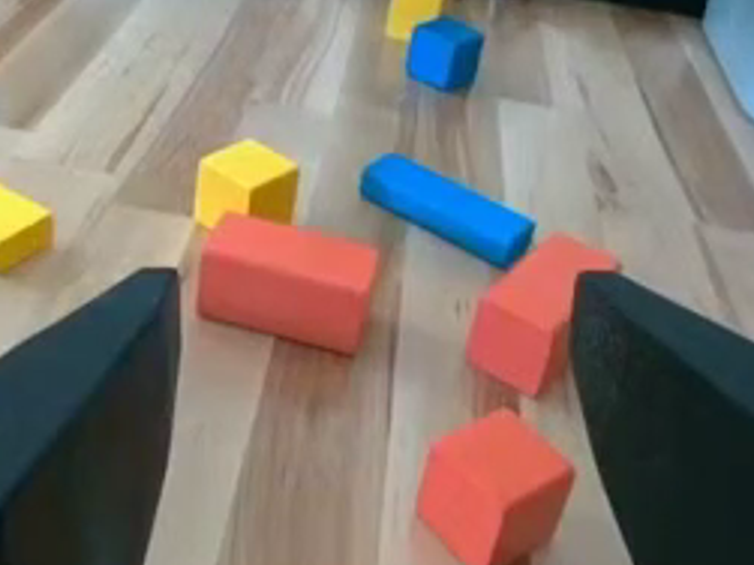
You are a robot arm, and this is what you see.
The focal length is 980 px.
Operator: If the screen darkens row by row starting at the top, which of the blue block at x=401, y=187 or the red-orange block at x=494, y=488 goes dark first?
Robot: The blue block
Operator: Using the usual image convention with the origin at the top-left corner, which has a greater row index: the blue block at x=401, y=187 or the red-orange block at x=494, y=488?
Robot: The red-orange block
